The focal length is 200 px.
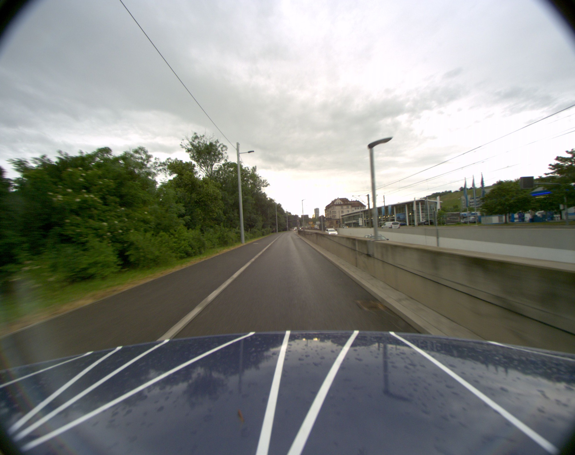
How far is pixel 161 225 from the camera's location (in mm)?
12539

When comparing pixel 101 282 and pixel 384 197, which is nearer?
pixel 101 282

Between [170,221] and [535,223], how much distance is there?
4874cm

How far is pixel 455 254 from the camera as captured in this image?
14197 millimetres

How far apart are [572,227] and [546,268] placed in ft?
86.2

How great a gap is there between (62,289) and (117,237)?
4.01 metres

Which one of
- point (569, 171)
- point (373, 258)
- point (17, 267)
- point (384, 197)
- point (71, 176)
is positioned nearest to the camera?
point (373, 258)

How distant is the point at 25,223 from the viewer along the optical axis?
6.85 m

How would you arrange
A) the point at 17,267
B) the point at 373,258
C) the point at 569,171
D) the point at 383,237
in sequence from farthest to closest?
1. the point at 569,171
2. the point at 383,237
3. the point at 17,267
4. the point at 373,258

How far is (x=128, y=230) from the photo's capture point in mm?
10108

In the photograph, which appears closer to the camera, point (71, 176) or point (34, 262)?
point (34, 262)

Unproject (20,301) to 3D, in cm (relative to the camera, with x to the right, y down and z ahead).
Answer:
(-785, 210, 590)

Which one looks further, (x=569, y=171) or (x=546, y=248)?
(x=569, y=171)

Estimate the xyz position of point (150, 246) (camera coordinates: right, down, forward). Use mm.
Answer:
(-6081, 740, 8914)

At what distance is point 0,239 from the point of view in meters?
5.83

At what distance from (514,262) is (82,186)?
21.6 m

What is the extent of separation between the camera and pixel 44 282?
16.8ft

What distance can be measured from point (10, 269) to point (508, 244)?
20.1m

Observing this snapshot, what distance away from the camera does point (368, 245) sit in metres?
5.63

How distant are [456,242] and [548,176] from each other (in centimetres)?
3055

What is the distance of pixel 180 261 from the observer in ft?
38.4

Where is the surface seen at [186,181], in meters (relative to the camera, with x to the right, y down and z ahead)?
(-10.73, -5.07, 21.31)

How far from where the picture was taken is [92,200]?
9.42 m
